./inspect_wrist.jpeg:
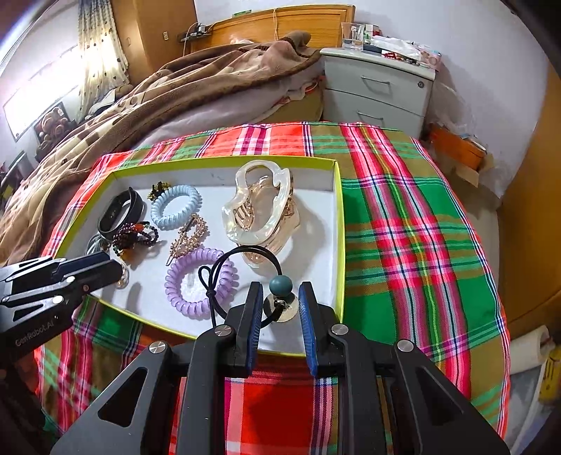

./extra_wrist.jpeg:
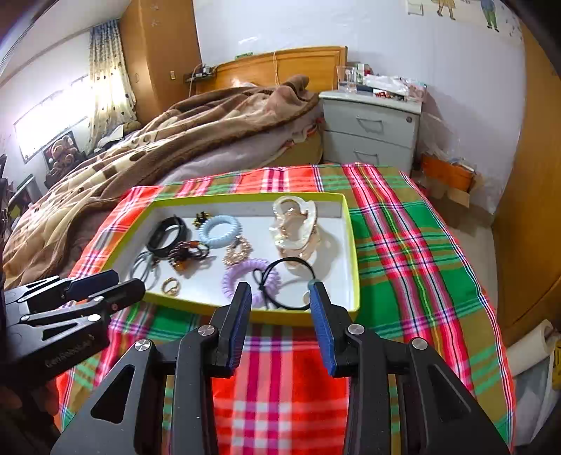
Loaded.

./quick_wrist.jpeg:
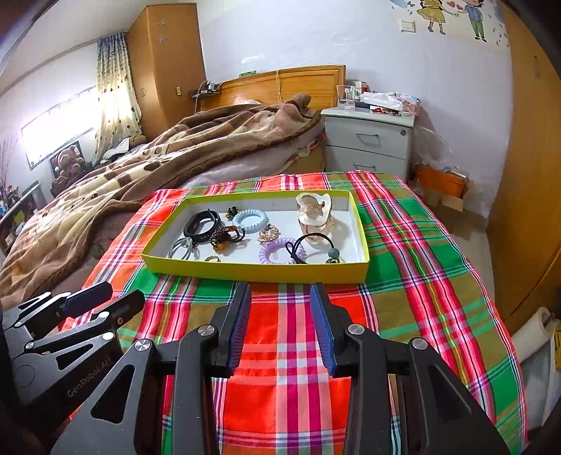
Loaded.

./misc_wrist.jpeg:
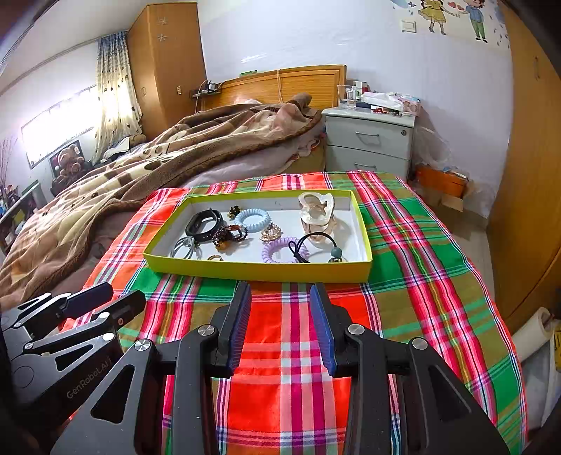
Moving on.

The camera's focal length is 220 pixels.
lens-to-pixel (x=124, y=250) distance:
12.0 in.
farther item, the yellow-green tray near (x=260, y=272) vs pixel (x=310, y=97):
Pixel (x=310, y=97).
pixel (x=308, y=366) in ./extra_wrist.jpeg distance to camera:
5.6 in.
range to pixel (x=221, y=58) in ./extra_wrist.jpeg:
53.7 in.
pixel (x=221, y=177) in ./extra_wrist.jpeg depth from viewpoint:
14.6 in.
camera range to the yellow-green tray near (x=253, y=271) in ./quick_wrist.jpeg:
8.7 in.
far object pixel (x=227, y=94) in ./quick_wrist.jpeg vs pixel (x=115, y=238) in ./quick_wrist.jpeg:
Pixel (x=227, y=94) in ./quick_wrist.jpeg.
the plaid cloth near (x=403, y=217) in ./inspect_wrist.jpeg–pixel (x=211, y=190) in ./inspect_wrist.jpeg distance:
7.2 in.
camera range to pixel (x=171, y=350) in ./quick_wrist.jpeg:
2.7 in.
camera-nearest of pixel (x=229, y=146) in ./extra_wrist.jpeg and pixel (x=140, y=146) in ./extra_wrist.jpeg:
Pixel (x=229, y=146) in ./extra_wrist.jpeg.
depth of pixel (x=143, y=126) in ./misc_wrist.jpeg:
75.8 in.
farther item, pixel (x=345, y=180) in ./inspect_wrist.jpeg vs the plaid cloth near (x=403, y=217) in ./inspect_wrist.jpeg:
Pixel (x=345, y=180) in ./inspect_wrist.jpeg.
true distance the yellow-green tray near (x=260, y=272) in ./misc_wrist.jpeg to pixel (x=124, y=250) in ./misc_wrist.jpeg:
10.3 in.
